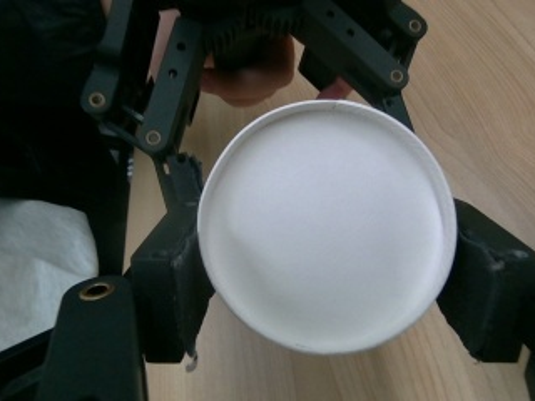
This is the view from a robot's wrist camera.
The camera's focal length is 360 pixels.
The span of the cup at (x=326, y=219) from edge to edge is 2.1 in.
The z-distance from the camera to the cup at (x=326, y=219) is 3.0 in.
